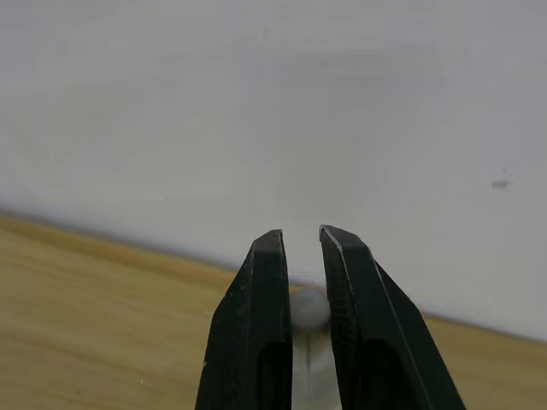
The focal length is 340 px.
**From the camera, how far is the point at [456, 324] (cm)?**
17.7cm

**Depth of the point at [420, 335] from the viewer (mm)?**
62mm

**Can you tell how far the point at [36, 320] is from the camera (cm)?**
15.5cm

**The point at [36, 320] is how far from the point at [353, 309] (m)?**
0.158m

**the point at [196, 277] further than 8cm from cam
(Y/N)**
Y

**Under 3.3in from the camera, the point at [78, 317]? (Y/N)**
N

